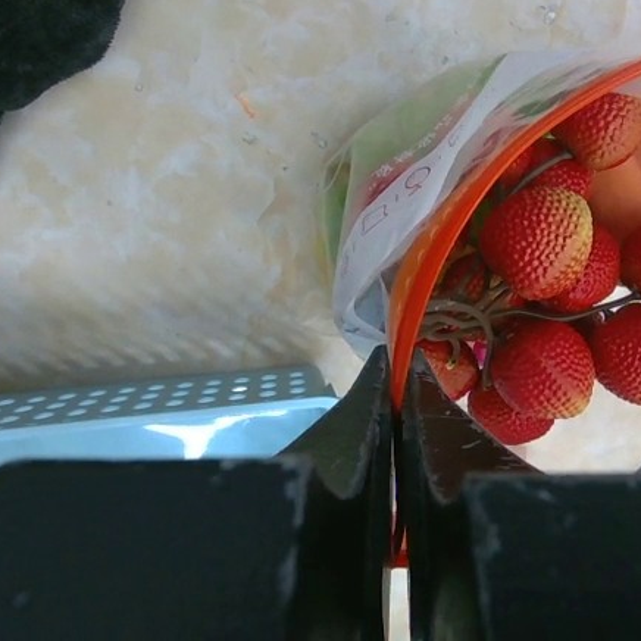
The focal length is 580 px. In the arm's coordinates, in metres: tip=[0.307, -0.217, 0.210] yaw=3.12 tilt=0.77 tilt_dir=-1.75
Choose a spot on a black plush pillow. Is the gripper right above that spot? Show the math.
Black plush pillow: pixel (18, 9)
Going straight down, the gripper lands at: (355, 284)
Offset right in the picture ≈ -0.136 m
Offset up in the picture ≈ 0.120 m
Picture right, in the arm's axes = (cos(yaw), sin(yaw)) = (cos(3.12), sin(3.12)) = (-1.000, 0.022)
Picture up, in the arm's axes = (-sin(yaw), cos(yaw)) = (-0.022, -1.000)
Move = offset right × picture right + offset up × picture up = -0.136 × (-1.000, 0.022) + 0.120 × (-0.022, -1.000) = (0.133, -0.123) m
Goal = tip + move = (0.307, -0.217) + (0.133, -0.123) = (0.440, -0.340) m
Distance to move = √(0.133² + (-0.123)²) = 0.181 m
Lined up (within 0.02 m)? 0.181 ≥ 0.02, so no
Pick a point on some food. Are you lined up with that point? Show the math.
Food: pixel (528, 324)
Going straight down, the gripper lands at: (355, 284)
Offset right in the picture ≈ 0.052 m
Offset up in the picture ≈ 0.000 m
Picture right, in the arm's axes = (cos(yaw), sin(yaw)) = (cos(3.12), sin(3.12)) = (-1.000, 0.022)
Picture up, in the arm's axes = (-sin(yaw), cos(yaw)) = (-0.022, -1.000)
Move = offset right × picture right + offset up × picture up = 0.052 × (-1.000, 0.022) + 0.000 × (-0.022, -1.000) = (-0.052, 0.001) m
Goal = tip + move = (0.307, -0.217) + (-0.052, 0.001) = (0.255, -0.216) m
Distance to move = √((-0.052)² + 0.001²) = 0.052 m
Lined up (within 0.02 m)? 0.052 ≥ 0.02, so no
